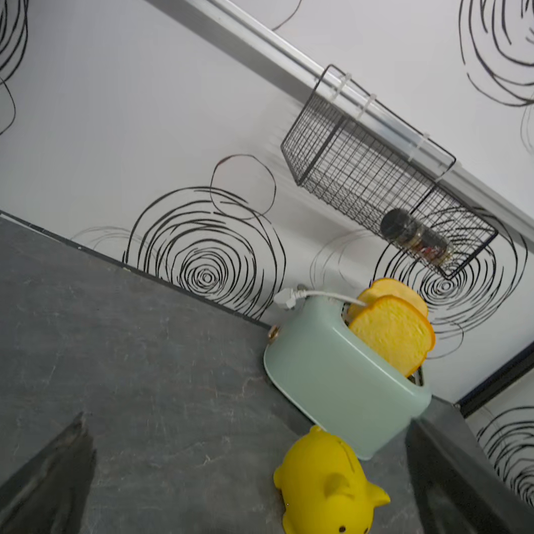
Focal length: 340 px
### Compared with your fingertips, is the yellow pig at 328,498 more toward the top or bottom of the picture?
bottom

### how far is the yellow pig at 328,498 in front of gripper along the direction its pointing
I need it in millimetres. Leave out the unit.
147

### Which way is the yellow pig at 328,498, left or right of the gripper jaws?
right

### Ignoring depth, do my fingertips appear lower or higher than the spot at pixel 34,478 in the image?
higher

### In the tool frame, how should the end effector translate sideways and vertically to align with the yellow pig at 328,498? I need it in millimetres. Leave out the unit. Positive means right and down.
89, 318

